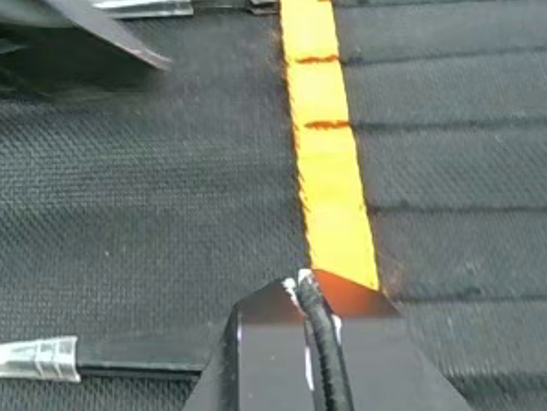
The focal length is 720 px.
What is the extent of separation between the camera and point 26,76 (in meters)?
0.13

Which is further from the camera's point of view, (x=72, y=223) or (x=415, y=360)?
(x=72, y=223)

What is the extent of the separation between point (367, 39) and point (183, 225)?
0.06m

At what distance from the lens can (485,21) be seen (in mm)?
149

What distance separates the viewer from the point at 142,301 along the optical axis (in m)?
0.11

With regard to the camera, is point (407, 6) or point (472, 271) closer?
point (472, 271)

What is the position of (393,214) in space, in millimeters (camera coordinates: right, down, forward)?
(20, 2, 122)

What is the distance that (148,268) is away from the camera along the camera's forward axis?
11.7 centimetres

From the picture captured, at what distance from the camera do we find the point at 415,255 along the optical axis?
11.8cm

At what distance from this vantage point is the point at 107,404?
0.10m

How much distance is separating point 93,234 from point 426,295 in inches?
2.19

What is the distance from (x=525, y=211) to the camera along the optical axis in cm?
12.3

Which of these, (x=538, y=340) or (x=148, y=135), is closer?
(x=538, y=340)

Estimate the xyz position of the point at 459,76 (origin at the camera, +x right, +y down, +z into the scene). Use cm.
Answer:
(3.5, -2.4, 14.0)

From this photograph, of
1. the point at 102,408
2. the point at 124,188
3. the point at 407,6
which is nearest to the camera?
the point at 102,408

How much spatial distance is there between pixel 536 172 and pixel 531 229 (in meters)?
0.01

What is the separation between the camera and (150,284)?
11.6 cm

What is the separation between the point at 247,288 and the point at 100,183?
0.110ft

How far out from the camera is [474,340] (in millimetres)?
108

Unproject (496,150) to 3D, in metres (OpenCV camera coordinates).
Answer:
(0.039, -0.010, 0.130)

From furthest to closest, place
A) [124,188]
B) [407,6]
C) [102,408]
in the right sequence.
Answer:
1. [407,6]
2. [124,188]
3. [102,408]

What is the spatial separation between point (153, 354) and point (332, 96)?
60 mm
